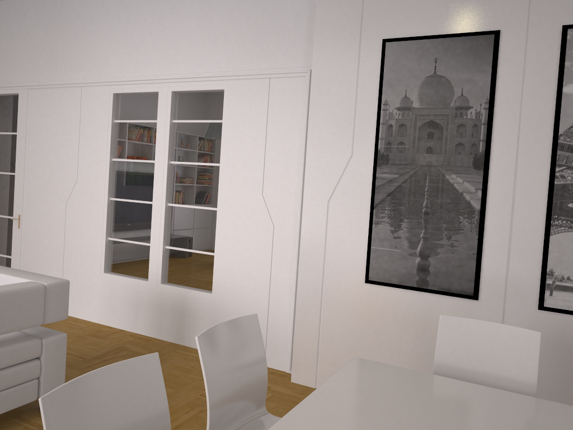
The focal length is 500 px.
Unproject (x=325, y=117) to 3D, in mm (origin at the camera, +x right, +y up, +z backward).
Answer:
(302, 668, -3801)

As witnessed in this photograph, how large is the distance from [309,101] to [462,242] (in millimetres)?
1631

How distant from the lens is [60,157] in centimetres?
540

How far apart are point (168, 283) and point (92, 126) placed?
1.84 meters

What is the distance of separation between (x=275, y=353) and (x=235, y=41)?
107 inches

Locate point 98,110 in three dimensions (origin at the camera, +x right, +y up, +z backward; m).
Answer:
(-1.95, 0.97, -5.14)

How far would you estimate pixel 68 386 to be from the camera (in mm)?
1479

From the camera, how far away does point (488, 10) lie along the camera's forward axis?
3273 mm

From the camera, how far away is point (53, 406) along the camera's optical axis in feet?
4.61

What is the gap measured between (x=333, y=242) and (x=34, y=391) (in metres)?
2.22

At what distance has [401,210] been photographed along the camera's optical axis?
3.52 metres

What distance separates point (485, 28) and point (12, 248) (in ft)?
17.7

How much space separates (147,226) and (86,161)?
1042 mm

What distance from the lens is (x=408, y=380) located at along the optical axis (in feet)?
7.29

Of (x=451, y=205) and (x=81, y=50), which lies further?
(x=81, y=50)

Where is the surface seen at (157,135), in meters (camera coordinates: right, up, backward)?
(-1.24, 0.66, -4.78)

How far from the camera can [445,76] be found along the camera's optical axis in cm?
338

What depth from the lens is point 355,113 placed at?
3.70 meters

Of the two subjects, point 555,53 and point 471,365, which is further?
point 555,53

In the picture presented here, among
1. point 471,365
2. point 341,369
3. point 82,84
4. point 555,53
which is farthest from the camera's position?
point 82,84

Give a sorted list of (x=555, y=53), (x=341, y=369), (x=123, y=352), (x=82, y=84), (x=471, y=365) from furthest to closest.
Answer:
(x=82, y=84), (x=123, y=352), (x=555, y=53), (x=471, y=365), (x=341, y=369)

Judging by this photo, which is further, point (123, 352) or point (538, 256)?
point (123, 352)

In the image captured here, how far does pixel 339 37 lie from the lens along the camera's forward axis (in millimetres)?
3749
